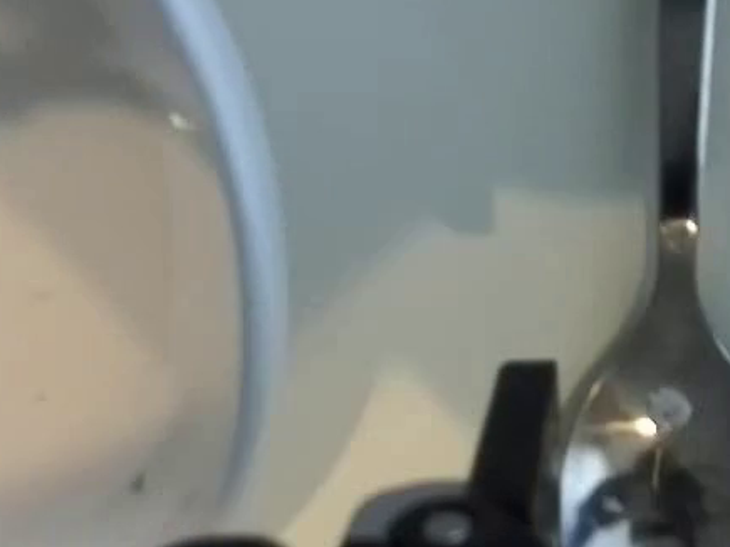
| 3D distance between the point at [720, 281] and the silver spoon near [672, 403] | 1 in |
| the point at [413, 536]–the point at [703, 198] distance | 4 in |
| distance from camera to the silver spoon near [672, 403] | 8 in |
